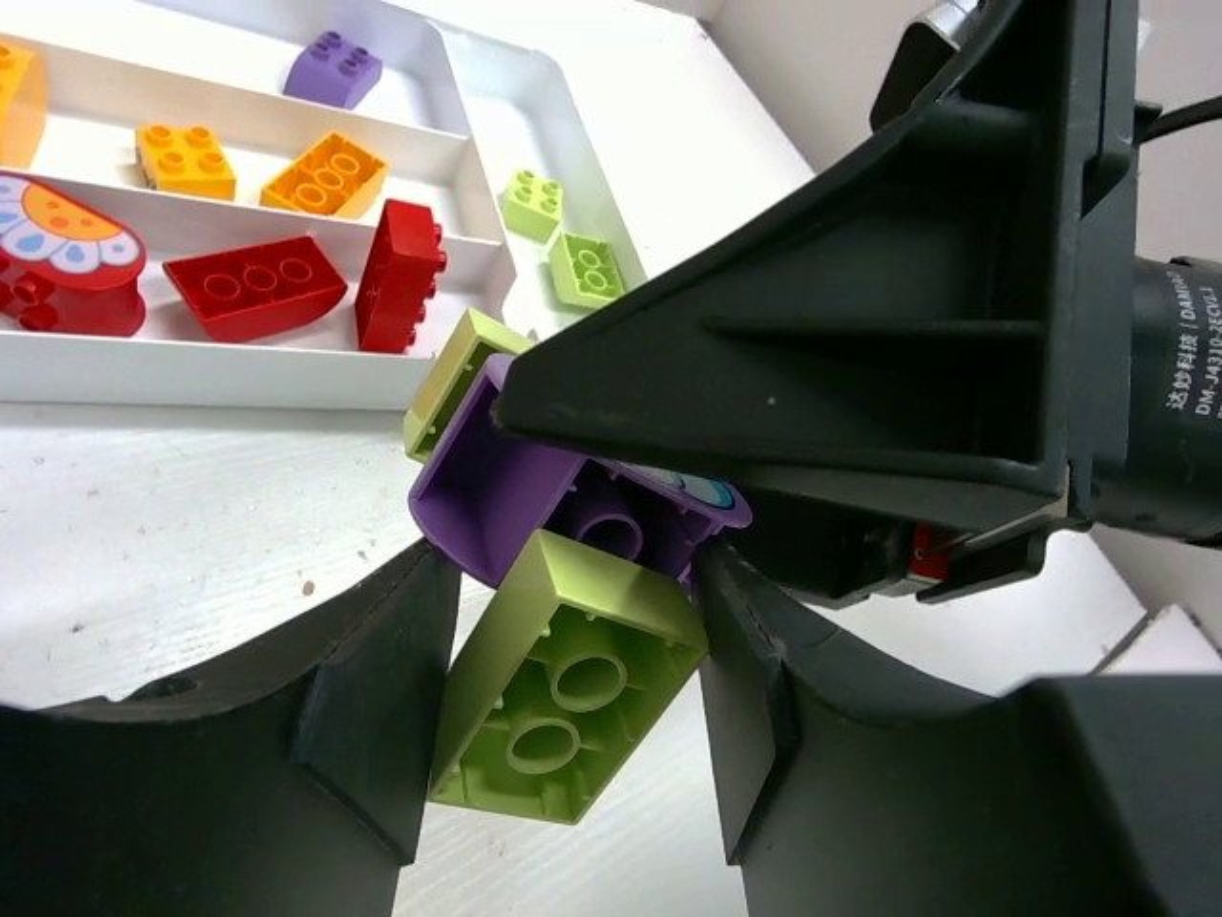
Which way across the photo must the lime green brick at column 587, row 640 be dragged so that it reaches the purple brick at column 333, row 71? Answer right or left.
left

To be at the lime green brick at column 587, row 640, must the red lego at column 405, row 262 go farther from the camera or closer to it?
closer

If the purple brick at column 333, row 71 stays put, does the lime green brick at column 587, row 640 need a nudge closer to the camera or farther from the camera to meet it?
farther

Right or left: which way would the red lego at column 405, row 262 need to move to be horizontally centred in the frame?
right

